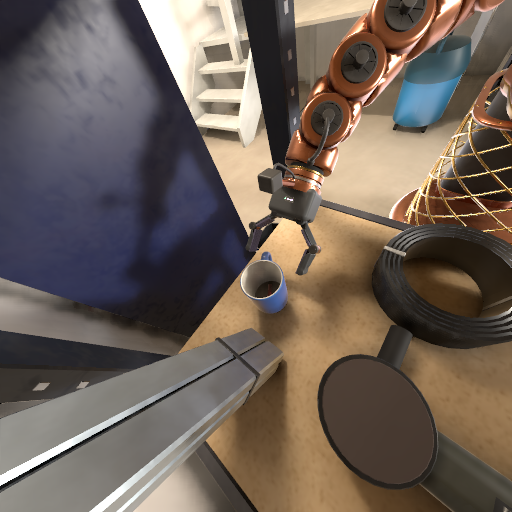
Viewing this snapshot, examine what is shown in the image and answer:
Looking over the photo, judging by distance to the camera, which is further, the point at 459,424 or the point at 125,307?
the point at 125,307

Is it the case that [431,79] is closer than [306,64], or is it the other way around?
[431,79]

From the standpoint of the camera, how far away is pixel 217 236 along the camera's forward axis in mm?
769

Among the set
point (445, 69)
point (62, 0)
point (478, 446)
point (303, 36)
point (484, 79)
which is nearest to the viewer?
point (478, 446)

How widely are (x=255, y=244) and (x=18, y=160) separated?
0.417 m

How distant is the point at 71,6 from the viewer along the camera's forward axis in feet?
0.984

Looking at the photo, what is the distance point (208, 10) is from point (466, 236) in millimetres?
3155

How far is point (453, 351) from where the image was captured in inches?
12.05

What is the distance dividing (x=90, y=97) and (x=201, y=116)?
2.487 meters

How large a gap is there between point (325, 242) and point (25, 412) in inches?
18.86

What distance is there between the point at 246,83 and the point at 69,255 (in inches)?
82.76

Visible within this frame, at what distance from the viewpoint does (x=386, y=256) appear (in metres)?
0.341

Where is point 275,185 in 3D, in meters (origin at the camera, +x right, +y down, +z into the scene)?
(0.025, -0.089, 0.246)

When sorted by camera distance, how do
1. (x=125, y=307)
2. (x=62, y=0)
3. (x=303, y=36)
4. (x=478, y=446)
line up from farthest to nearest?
(x=303, y=36) → (x=125, y=307) → (x=62, y=0) → (x=478, y=446)

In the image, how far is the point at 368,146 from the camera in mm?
1613

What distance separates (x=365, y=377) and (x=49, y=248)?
60.5 cm

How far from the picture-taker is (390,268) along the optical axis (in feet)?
1.079

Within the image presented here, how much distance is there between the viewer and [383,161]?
1485 mm

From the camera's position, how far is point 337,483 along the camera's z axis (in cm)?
26.6

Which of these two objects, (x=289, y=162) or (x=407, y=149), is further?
(x=407, y=149)

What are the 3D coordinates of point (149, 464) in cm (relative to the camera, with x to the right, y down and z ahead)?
(-7.0, 13.6, 12.7)

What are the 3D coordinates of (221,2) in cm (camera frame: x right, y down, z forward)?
(-27.7, -203.8, 156.4)

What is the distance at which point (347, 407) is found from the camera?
0.241m
